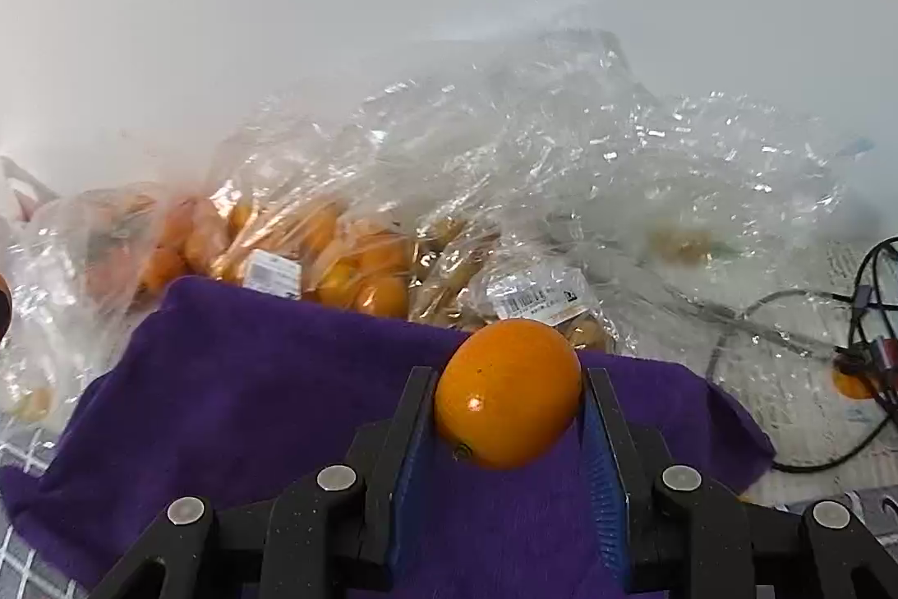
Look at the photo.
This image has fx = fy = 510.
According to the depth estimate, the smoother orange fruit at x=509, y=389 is 100 mm from the camera.
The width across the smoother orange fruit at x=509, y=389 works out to 28 mm.
